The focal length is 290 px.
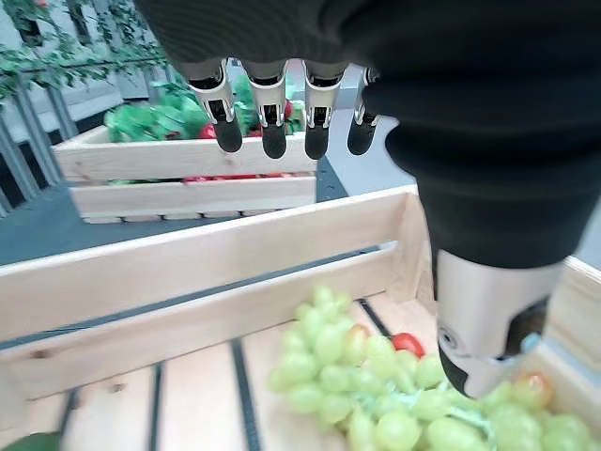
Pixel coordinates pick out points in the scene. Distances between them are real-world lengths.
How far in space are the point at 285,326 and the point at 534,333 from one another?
0.253m

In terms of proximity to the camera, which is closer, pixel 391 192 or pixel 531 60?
pixel 531 60

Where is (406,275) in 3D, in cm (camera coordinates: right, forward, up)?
(11.0, 32.6, -3.7)

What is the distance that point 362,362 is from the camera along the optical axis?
0.744 ft

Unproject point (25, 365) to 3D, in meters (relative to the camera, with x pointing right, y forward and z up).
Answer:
(-0.225, 0.234, -0.099)

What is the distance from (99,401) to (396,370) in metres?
0.245

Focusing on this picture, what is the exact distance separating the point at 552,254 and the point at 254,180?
0.490 m

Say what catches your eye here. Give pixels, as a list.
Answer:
- grapes (376, 395)
- red fruit (407, 344)

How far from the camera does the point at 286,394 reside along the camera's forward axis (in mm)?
242

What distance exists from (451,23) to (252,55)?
0.047m

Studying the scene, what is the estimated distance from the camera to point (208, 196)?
527 mm

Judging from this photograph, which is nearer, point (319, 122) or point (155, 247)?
point (319, 122)

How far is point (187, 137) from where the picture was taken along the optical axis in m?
0.567

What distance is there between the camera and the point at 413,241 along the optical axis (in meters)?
0.305

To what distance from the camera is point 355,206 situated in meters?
0.278

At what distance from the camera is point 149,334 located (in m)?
0.259

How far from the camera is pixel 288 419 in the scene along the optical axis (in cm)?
22.5

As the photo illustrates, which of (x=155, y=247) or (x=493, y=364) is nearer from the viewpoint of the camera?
(x=493, y=364)
